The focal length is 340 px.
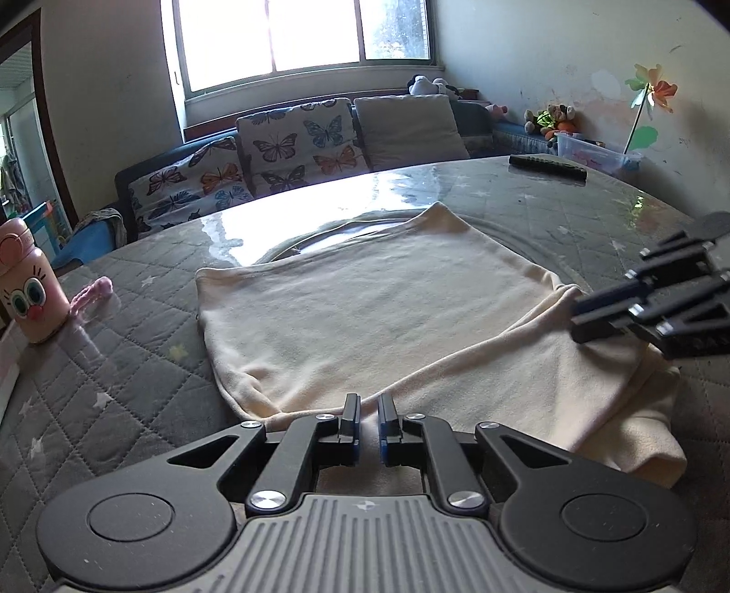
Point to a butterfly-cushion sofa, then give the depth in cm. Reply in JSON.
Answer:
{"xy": [292, 146], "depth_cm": 154.4}

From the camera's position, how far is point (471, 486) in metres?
0.064

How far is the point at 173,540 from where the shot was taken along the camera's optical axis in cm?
4.3

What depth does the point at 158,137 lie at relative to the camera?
4.655 ft

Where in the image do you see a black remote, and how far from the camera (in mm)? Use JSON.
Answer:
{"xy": [548, 167], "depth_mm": 559}

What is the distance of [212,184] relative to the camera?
4.763 feet

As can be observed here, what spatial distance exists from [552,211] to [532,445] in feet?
1.409

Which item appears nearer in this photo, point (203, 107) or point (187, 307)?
point (187, 307)

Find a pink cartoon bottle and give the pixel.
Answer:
(28, 288)

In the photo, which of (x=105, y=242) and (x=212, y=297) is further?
(x=105, y=242)

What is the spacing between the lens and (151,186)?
1.361 m

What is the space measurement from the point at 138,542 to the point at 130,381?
9.27 inches

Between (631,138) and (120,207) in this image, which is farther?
(120,207)

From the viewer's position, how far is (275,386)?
0.681ft

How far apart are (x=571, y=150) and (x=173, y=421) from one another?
1886 mm

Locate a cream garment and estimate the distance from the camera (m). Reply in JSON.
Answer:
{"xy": [374, 319], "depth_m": 0.256}

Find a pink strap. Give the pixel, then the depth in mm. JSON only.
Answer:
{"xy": [91, 292], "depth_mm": 311}

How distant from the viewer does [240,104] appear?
1.956m

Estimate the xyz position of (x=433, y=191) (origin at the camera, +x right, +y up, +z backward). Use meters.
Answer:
(0.096, 0.192, -0.474)

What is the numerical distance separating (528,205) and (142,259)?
555 millimetres

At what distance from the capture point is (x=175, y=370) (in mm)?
229

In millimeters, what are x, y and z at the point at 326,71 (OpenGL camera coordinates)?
(-323, 1900, -2056)
